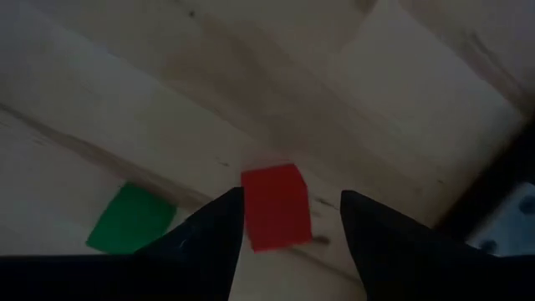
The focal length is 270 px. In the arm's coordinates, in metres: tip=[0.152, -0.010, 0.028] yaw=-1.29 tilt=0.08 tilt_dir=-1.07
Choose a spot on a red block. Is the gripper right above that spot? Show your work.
Red block: pixel (277, 214)
Where the gripper would land: (284, 163)
Offset right in the picture ≈ -0.005 m
Offset up in the picture ≈ -0.015 m
Picture right, in the arm's axes = (cos(yaw), sin(yaw)) = (cos(-1.29), sin(-1.29)) = (0.277, -0.961)
Picture up, in the arm's axes = (-sin(yaw), cos(yaw)) = (0.961, 0.277)
Move = offset right × picture right + offset up × picture up = -0.005 × (0.277, -0.961) + (-0.015) × (0.961, 0.277) = (-0.016, 0.001) m
Target = tip + move = (0.152, -0.010) + (-0.016, 0.001) = (0.136, -0.009) m
Distance to move = √((-0.016)² + 0.001²) = 0.016 m
Lined up (within 0.02 m)? 0.016 < 0.02, so yes
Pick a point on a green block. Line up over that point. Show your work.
Green block: pixel (136, 217)
Where the gripper would land: (284, 163)
Offset right in the picture ≈ -0.075 m
Offset up in the picture ≈ -0.022 m
Picture right, in the arm's axes = (cos(yaw), sin(yaw)) = (cos(-1.29), sin(-1.29)) = (0.277, -0.961)
Picture up, in the arm's axes = (-sin(yaw), cos(yaw)) = (0.961, 0.277)
Move = offset right × picture right + offset up × picture up = -0.075 × (0.277, -0.961) + (-0.022) × (0.961, 0.277) = (-0.042, 0.066) m
Target = tip + move = (0.152, -0.010) + (-0.042, 0.066) = (0.110, 0.056) m
Distance to move = √((-0.042)² + 0.066²) = 0.078 m
Already lined up (within 0.02 m)? 0.078 ≥ 0.02, so no
